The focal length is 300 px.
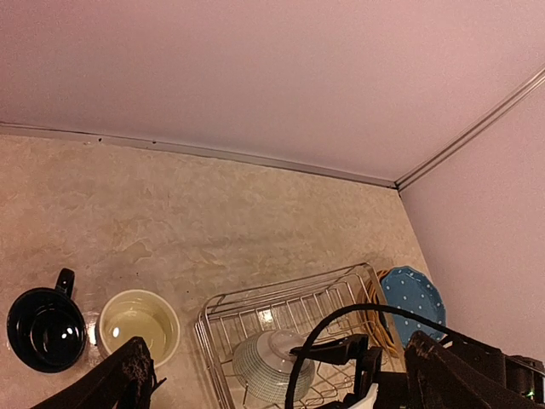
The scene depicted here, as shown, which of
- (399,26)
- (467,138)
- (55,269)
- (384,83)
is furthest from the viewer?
(467,138)

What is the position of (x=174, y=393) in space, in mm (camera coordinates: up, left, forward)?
(-247, 130, 329)

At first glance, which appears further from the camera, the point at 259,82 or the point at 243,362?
the point at 259,82

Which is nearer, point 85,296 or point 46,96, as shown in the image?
point 85,296

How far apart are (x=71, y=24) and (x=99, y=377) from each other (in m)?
0.425

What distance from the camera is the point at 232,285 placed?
1.507 feet

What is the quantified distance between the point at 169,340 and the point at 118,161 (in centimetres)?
30.3

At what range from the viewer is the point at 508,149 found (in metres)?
0.665

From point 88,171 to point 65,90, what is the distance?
0.459 ft

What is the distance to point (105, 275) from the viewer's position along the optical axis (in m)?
0.359

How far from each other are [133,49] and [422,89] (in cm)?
57.0

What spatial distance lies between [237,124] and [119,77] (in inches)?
9.47

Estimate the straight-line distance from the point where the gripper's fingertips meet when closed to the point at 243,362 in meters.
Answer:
0.273

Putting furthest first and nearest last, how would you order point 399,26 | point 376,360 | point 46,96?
point 399,26, point 46,96, point 376,360

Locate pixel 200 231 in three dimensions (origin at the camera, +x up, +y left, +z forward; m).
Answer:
(-0.042, 0.118, 0.477)

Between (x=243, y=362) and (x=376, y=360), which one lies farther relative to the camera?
(x=243, y=362)

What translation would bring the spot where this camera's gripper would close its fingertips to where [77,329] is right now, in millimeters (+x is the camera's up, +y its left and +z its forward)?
(-103, 244, 201)

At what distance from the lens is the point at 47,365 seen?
226 millimetres

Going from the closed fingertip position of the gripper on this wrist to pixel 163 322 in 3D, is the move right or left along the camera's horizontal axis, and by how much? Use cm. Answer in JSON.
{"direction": "left", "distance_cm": 13.2}

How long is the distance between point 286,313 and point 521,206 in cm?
69.7

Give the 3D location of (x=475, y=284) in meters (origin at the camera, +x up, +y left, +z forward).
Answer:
(-0.232, -0.594, 0.726)

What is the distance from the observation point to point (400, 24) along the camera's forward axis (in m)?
0.411

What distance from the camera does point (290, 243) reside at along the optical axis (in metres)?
0.567

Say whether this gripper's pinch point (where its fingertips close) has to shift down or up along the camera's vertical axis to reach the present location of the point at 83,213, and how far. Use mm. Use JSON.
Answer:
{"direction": "up", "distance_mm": 39}

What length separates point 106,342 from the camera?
0.258 metres

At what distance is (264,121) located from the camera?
0.571 m

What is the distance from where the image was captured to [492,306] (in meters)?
0.670
